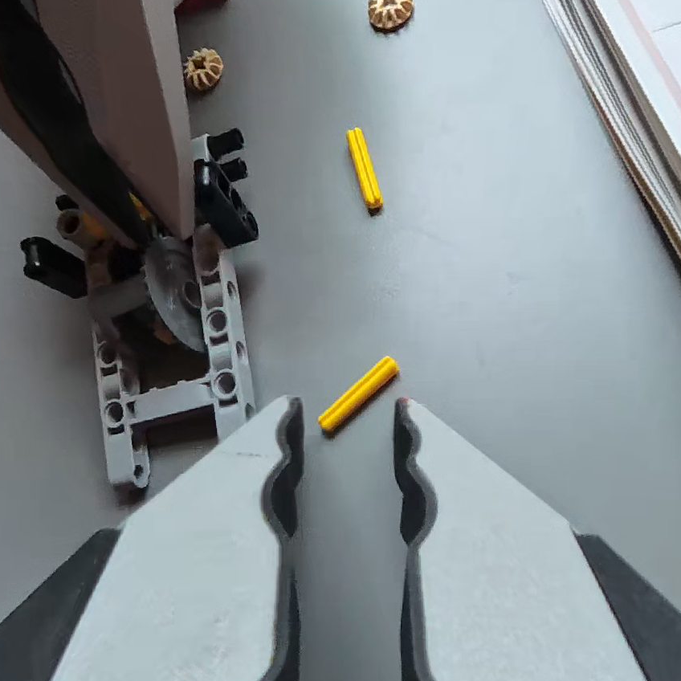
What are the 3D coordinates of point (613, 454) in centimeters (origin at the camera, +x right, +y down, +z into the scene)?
(6.0, 2.6, 13.8)

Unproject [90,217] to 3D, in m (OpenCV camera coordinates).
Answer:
(-0.063, -0.029, 0.175)

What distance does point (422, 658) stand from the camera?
0.069 meters

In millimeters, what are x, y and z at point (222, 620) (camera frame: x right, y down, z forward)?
(-15, 35, 75)

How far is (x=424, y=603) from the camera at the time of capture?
78 mm

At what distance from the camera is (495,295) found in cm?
16.1

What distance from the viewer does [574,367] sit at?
14.8cm

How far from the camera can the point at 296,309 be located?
175mm

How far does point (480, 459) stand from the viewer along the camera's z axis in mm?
110

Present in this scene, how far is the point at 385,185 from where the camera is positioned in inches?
7.16

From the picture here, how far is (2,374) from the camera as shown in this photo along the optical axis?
0.194 metres

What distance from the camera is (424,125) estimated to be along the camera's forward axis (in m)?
0.186
